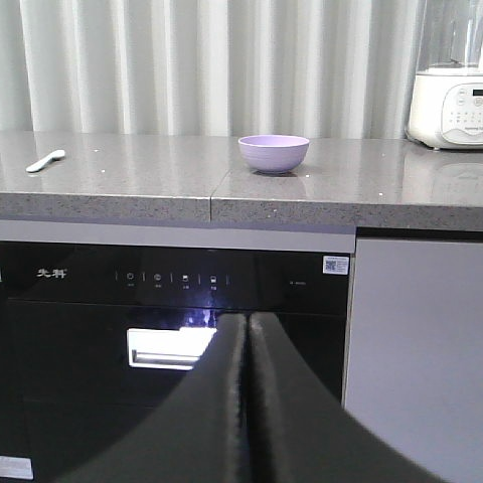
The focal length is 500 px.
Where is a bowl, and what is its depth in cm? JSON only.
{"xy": [271, 153], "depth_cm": 87.7}
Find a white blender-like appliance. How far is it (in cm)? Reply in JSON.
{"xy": [463, 91], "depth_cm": 107.6}
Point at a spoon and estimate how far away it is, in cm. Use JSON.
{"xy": [60, 153], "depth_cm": 104.8}
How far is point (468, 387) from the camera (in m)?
0.832
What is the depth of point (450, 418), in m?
0.856
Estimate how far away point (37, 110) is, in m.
1.417
